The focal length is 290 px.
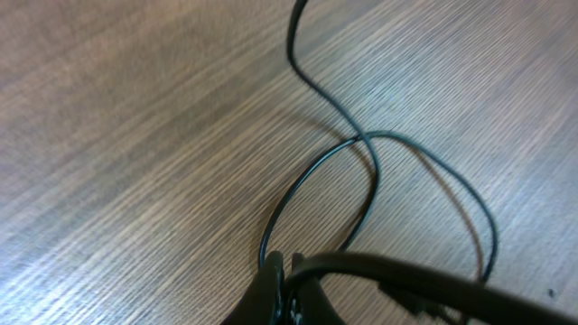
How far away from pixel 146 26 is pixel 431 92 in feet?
0.562

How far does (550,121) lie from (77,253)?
31.3 centimetres

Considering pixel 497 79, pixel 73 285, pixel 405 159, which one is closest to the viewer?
pixel 73 285

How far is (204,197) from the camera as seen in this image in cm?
14.3

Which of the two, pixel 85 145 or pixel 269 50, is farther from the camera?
pixel 269 50

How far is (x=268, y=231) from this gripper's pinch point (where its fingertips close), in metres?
0.050

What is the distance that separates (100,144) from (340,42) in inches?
5.48

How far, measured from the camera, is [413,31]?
19.2 cm

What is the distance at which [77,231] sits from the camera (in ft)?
0.415

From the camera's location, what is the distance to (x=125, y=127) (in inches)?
5.38

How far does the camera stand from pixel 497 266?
0.621 ft

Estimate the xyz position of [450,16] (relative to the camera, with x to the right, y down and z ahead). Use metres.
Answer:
(0.112, -0.103, 0.203)

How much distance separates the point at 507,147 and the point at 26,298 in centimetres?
28.2

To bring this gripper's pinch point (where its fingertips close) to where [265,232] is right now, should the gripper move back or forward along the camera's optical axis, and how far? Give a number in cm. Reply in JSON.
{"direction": "forward", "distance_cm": 5.0}

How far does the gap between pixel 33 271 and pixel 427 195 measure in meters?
0.202

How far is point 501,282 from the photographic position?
0.189 meters

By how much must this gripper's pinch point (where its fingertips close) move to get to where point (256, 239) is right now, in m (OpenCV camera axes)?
(-0.015, 0.005, 0.053)

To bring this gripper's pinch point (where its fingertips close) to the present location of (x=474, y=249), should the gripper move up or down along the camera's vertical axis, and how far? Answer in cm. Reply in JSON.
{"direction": "down", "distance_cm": 2.2}

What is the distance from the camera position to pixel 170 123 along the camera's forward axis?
0.143 metres

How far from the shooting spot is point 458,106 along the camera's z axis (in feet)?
0.642

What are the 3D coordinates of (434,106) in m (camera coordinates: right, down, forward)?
(0.095, -0.037, 0.190)

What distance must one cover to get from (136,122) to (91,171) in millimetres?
30

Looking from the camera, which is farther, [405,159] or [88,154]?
[405,159]

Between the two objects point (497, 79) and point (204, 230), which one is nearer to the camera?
point (204, 230)

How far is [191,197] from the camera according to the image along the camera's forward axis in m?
0.141

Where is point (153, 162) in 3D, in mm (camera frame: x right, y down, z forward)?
(-65, -1, 138)

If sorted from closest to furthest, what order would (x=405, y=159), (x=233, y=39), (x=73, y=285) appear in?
(x=73, y=285)
(x=233, y=39)
(x=405, y=159)
